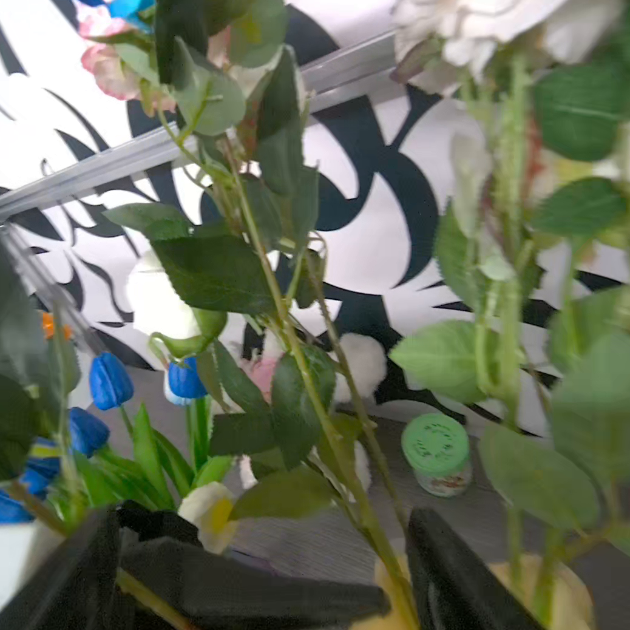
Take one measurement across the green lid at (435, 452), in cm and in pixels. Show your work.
Physical span ≈ 6.5 cm
Opposite edges: (435, 413), (435, 476)
Apparent span = 476 - 413 = 63 px
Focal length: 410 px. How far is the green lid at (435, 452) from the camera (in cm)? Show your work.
Depth = focal length * physical span / apparent span = 410 * 6.5 / 63 = 42.3 cm
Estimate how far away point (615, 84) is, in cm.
12.8
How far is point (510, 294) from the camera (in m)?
0.153
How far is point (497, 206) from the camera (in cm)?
15.1
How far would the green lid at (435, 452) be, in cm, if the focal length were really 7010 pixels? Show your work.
Depth = focal length * physical span / apparent span = 7010 * 6.5 / 63 = 723.3 cm
